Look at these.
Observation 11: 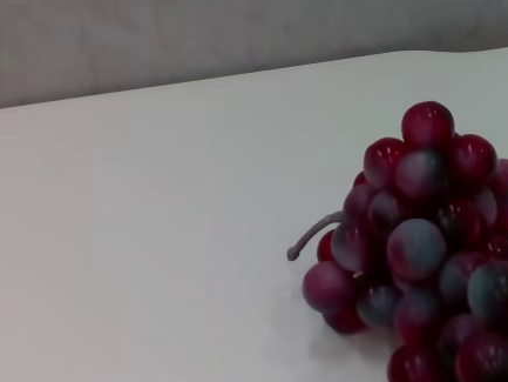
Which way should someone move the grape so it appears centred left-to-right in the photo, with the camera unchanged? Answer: left
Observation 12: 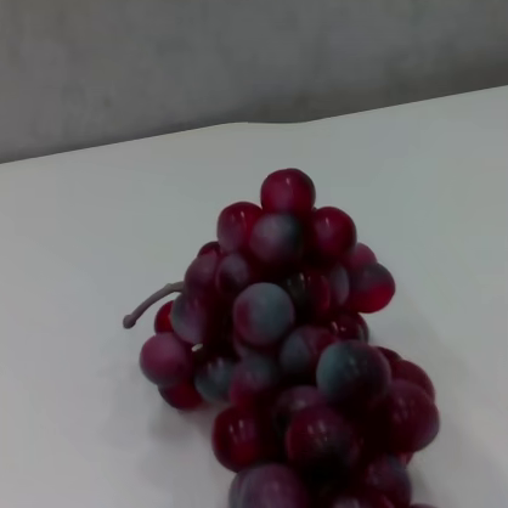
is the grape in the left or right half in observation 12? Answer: left
